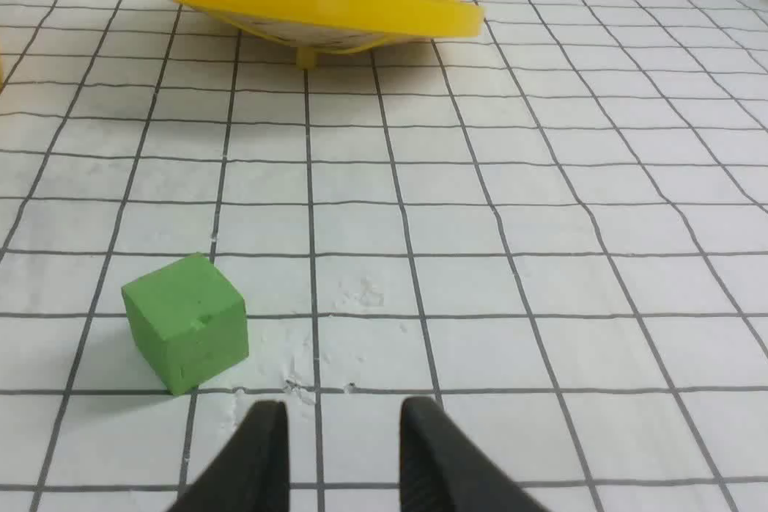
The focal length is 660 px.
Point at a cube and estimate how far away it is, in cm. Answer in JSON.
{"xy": [186, 306], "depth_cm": 24.9}
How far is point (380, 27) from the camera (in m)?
0.366
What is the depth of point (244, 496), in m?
0.083
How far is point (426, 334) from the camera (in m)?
0.292
